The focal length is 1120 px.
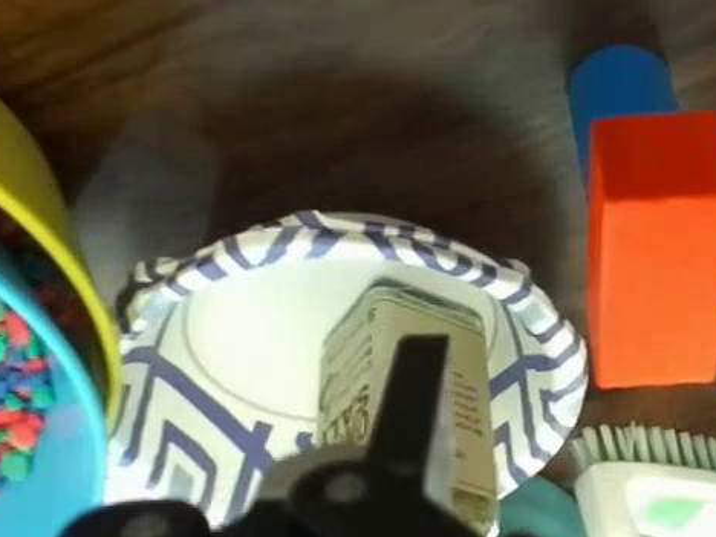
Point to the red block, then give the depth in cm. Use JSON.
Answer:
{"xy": [664, 268], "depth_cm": 23.0}

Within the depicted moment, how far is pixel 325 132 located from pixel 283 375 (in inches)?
4.03

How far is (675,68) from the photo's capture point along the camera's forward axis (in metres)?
0.301

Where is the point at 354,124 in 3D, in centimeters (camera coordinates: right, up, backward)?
(0.0, 4.1, -32.2)

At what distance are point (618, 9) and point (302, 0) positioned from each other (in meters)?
0.083

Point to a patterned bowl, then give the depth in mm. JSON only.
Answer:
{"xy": [543, 343], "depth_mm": 326}

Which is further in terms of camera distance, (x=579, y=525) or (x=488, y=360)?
(x=579, y=525)

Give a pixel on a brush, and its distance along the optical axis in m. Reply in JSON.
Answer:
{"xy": [696, 511], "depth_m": 0.414}

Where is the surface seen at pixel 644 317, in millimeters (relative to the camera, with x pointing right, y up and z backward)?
(63, -11, -240)

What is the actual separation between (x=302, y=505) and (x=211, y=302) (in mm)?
254

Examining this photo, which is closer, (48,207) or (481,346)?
(48,207)

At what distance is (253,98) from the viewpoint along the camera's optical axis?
317 millimetres

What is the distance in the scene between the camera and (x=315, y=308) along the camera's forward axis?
14.49 inches

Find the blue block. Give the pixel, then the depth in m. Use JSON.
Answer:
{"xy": [618, 83], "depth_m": 0.285}

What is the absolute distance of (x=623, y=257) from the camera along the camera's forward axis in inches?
8.98

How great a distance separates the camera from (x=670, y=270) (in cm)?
23.0

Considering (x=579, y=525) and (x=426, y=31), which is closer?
(x=426, y=31)

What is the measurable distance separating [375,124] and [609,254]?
0.111 metres

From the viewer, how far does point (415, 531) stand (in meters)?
0.109

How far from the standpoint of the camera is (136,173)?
1.109 ft

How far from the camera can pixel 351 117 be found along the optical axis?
32.0 centimetres
